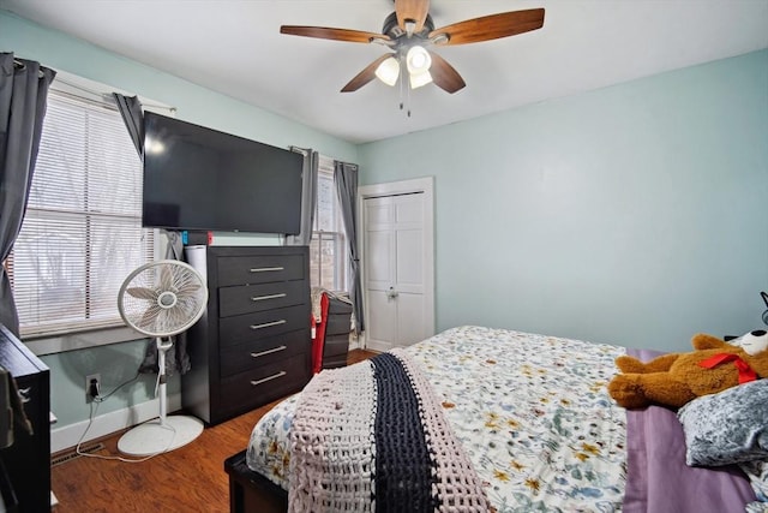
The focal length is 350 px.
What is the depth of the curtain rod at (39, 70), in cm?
184.0
